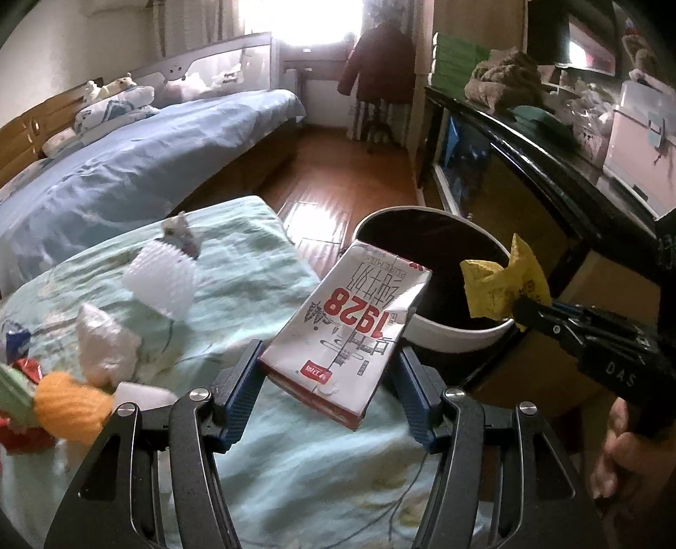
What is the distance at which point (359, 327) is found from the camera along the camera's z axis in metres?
0.110

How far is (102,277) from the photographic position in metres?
0.248

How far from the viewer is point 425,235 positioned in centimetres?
35.0

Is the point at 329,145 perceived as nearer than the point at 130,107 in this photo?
No

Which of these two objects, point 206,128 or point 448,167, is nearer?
point 206,128

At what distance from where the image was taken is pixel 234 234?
314 millimetres

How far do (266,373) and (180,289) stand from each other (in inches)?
6.13

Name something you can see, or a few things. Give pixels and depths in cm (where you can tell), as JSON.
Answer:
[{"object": "foam net", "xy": [163, 282]}, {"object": "bin", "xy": [451, 334], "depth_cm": 19.4}, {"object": "green sheet", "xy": [236, 286], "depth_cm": 25.5}, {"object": "orange pompom", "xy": [69, 398]}, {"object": "milk carton", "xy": [348, 329], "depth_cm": 10.9}, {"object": "crumpled bag", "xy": [103, 342], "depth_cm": 14.4}]

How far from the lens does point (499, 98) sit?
59.7 centimetres

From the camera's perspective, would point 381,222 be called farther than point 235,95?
No

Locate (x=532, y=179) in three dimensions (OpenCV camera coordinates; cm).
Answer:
(30.2, -14.7, 31.0)

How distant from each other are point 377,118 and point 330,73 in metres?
0.649

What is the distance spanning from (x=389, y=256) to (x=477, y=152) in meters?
0.721

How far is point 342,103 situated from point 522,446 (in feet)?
8.746

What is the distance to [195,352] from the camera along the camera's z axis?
0.650ft

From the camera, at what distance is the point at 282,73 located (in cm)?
143.0

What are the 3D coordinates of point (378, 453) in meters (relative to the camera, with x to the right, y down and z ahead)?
(0.029, 0.122, 0.151)

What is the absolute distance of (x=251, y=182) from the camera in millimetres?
1200
